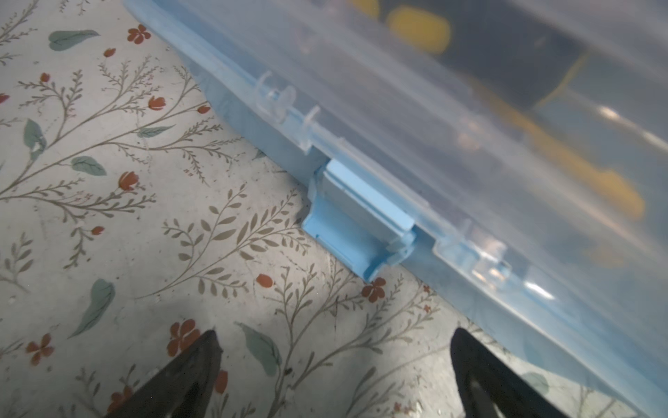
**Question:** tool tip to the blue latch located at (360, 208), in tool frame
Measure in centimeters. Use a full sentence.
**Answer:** Relative to the jaws and in their own frame, the blue latch located at (360, 208) is 0.9 centimeters to the right, 5.4 centimeters up and 0.7 centimeters forward.

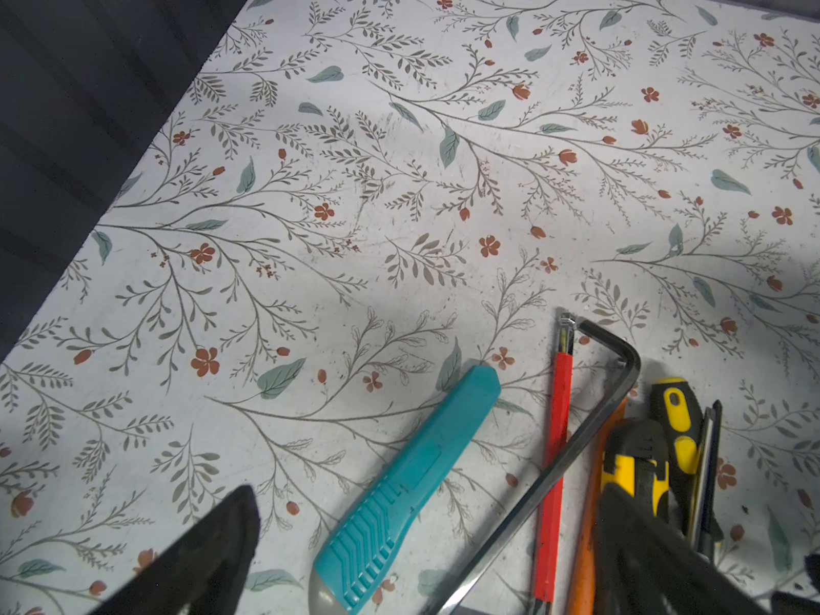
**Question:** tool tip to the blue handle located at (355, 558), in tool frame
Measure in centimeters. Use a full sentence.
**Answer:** Relative to the jaws and in their own frame, the blue handle located at (355, 558) is 3.6 centimeters to the left, 10.5 centimeters down and 4.7 centimeters forward.

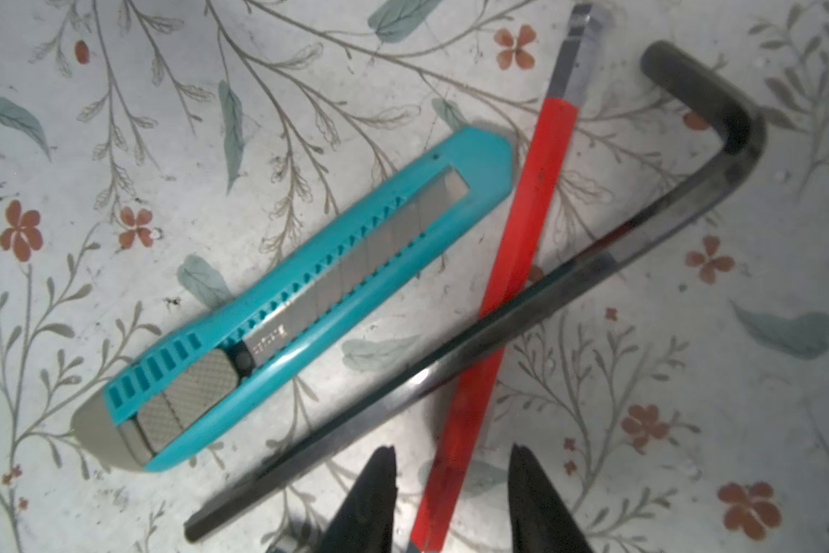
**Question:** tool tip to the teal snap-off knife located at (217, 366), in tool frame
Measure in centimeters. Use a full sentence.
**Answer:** Relative to the jaws and in their own frame, the teal snap-off knife located at (217, 366) is 6.9 centimeters to the left, 1.2 centimeters up and 2.3 centimeters forward.

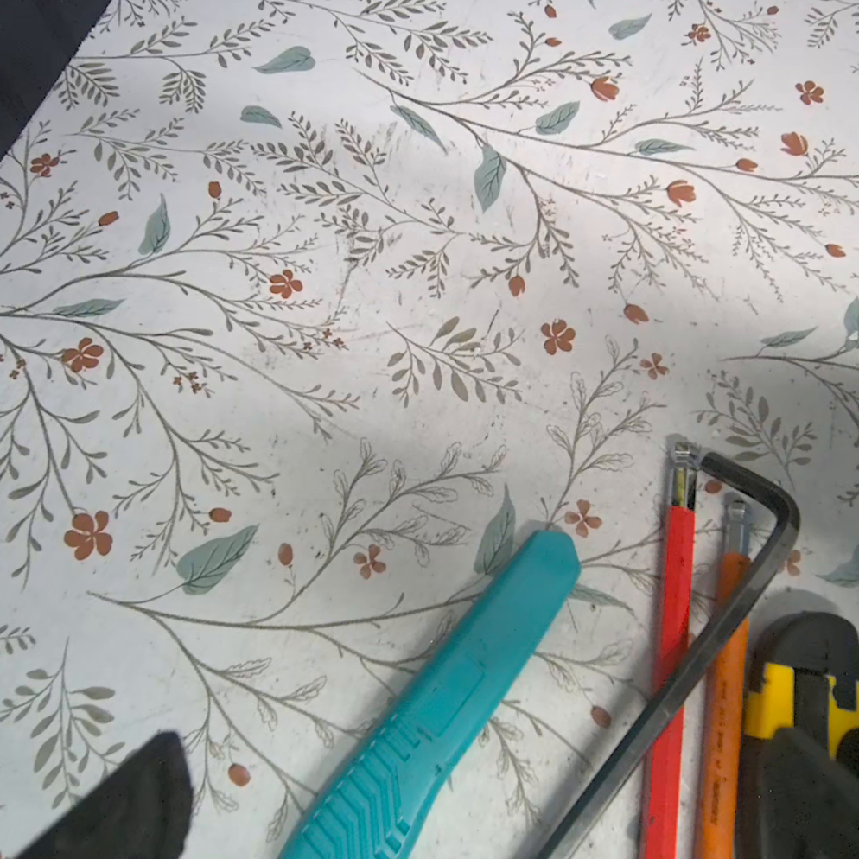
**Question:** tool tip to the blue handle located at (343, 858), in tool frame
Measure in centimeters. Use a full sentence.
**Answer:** Relative to the jaws and in their own frame, the blue handle located at (343, 858) is 4.0 centimeters to the left, 10.9 centimeters down and 4.8 centimeters forward.

